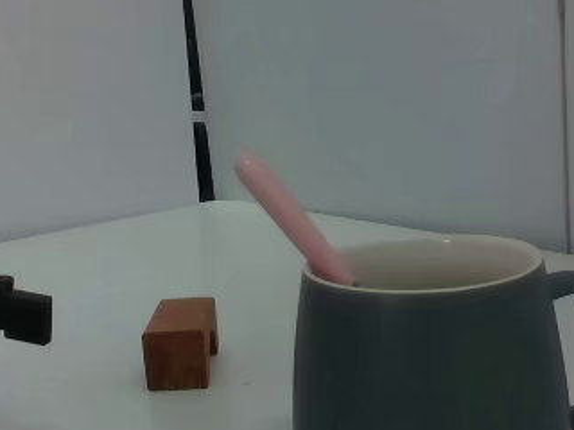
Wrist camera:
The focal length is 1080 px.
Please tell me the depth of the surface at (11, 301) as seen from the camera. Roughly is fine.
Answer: 18 inches from the camera.
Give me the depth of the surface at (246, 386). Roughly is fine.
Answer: Maybe 20 inches.
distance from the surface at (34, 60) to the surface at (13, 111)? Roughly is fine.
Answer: Looks like 2 inches.
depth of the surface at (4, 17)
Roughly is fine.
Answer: It's 35 inches away.
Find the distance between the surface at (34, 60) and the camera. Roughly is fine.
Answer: Looks like 36 inches.
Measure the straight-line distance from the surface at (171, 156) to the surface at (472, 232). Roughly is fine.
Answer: roughly 13 inches
